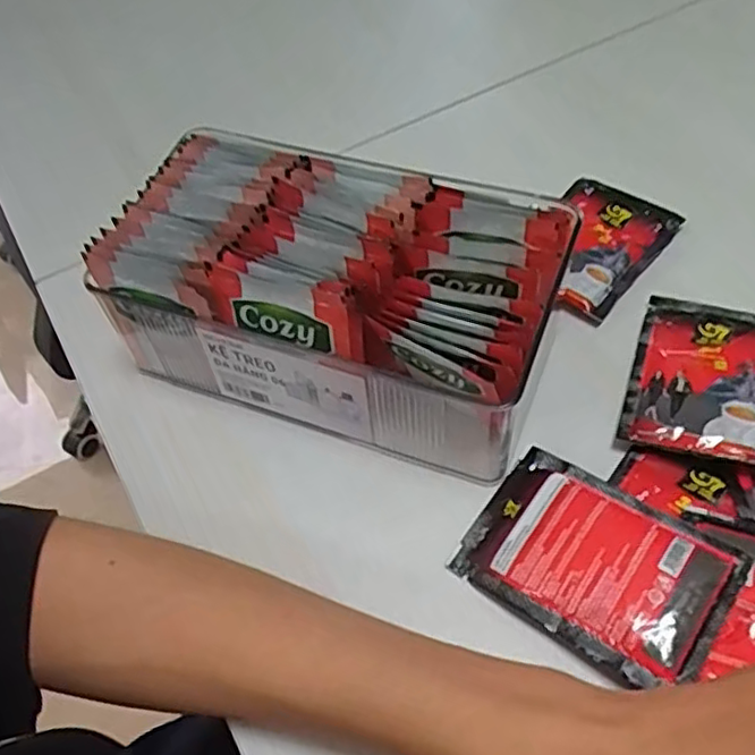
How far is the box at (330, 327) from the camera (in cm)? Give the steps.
Edge pixels: (101, 228), (544, 367)
Real size ≈ 22.5 cm
Apparent size = √((544 - 101)² + (367 - 228)²) = 464 px
Focal length ≈ 710 px
Distance from the camera = focal length × real size / apparent size = 710 × 22.5 / 464 = 34.4 cm
